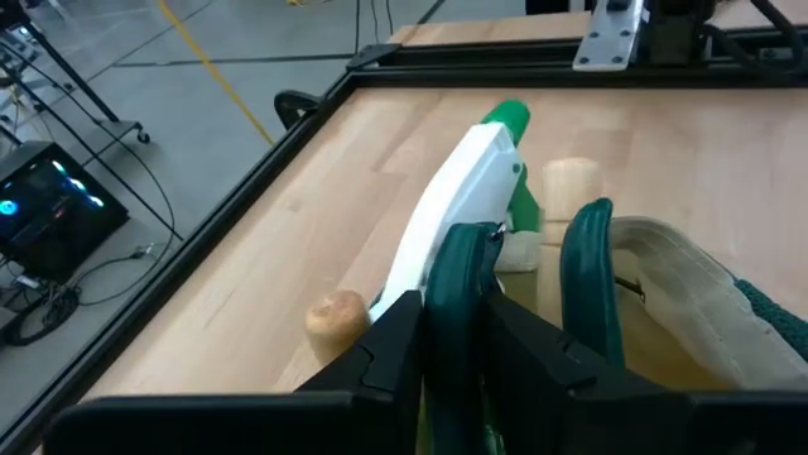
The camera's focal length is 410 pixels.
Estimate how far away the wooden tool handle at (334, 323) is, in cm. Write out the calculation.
Physical size ≈ 1.6 cm
Edges: (311, 343), (363, 299)
Size in pixels = √((363 - 311)² + (343 - 299)²) = 68 px
Depth = focal length · physical size / size in pixels = 410 · 1.6 / 68 = 9.6 cm
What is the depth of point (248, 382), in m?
0.29
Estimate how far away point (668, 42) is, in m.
0.37
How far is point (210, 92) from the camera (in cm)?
308.2
